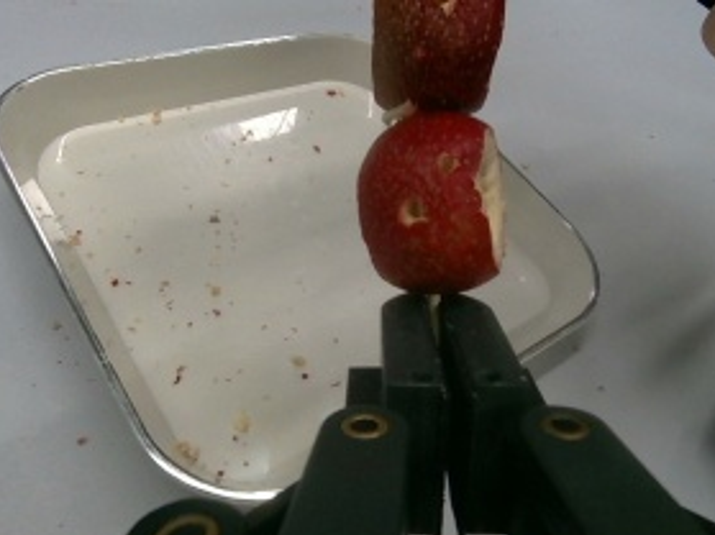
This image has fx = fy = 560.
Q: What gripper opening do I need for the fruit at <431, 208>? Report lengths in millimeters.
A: Somewhere near 24 mm.
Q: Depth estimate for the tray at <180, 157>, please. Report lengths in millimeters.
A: About 184 mm from the camera.
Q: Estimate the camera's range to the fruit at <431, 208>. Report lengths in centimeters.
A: Depth: 8.8 cm.
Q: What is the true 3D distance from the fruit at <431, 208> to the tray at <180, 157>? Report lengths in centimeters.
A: Roughly 12.6 cm in a straight line.
